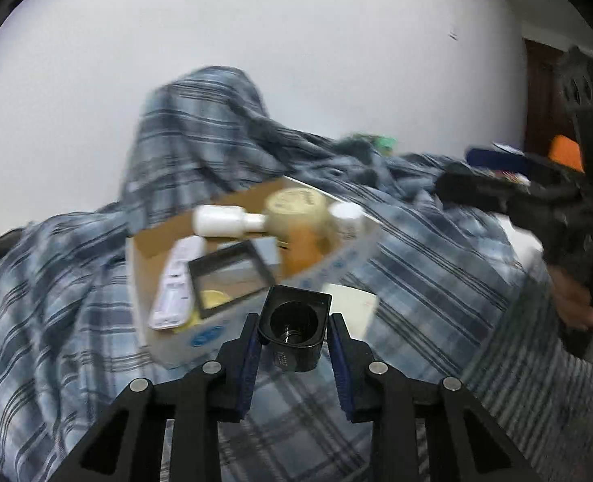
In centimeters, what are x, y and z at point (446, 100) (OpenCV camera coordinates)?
(65.1, -62.7, 81.8)

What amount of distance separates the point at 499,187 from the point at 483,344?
13.8cm

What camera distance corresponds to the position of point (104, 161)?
0.340 metres

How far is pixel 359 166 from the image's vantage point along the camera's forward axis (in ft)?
1.286

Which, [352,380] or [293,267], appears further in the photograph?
[293,267]

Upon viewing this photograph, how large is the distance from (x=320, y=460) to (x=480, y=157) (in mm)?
258

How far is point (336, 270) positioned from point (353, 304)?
0.046m

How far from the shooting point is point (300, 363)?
0.358ft

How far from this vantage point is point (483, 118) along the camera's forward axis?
1.139m

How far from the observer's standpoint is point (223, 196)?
35.1 centimetres

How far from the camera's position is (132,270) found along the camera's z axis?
0.698 ft

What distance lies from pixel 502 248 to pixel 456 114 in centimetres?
106.1

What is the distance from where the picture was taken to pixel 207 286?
0.738 ft

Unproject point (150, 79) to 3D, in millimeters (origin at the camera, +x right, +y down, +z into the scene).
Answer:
(-259, -297, 322)

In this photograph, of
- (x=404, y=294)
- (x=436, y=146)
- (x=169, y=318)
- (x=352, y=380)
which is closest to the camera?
(x=352, y=380)

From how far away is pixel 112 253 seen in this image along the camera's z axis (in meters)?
0.274

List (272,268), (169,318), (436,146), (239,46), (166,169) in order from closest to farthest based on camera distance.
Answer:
(169,318) → (272,268) → (166,169) → (239,46) → (436,146)

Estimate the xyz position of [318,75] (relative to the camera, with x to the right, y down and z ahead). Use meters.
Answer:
(0.053, -0.399, 0.503)

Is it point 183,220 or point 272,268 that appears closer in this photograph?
point 272,268

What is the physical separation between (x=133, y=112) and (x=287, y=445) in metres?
0.511

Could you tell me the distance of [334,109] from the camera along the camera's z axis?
574mm

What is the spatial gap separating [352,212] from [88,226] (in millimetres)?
339

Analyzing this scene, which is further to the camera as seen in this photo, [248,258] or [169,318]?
[248,258]
